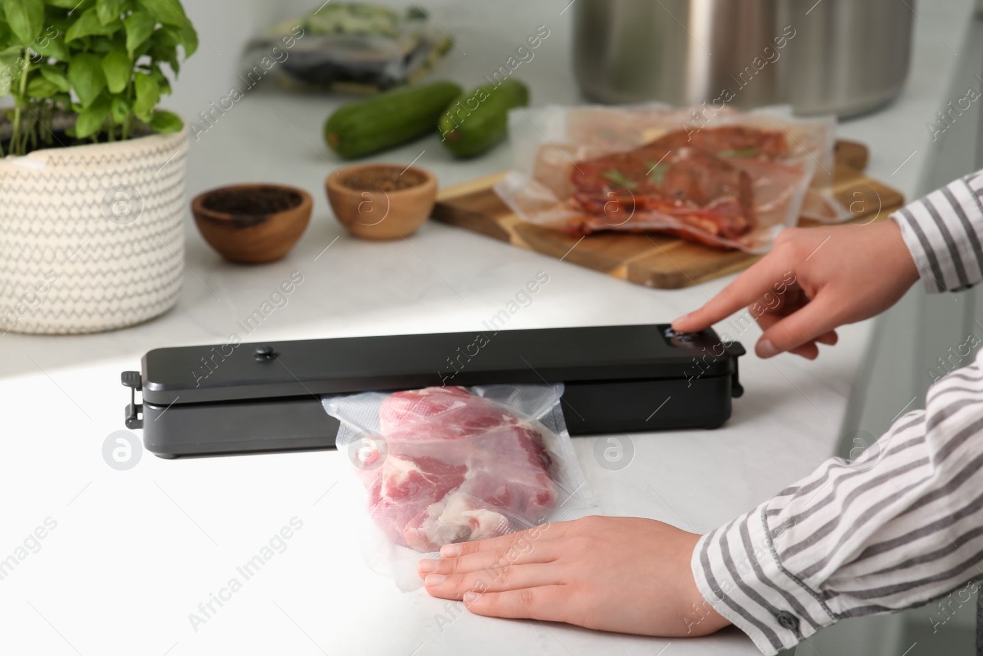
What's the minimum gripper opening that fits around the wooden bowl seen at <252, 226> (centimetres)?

Around 8.4 centimetres across.

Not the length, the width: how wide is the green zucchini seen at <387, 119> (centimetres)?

I'd estimate 5.1 centimetres.

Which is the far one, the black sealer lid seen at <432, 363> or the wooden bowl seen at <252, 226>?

The wooden bowl is the more distant one.

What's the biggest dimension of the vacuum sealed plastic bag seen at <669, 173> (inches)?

It comes to about 10.8 inches.

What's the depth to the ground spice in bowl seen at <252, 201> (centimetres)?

I'd say 113.1 centimetres.

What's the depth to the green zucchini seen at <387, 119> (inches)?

Its depth is about 52.6 inches.

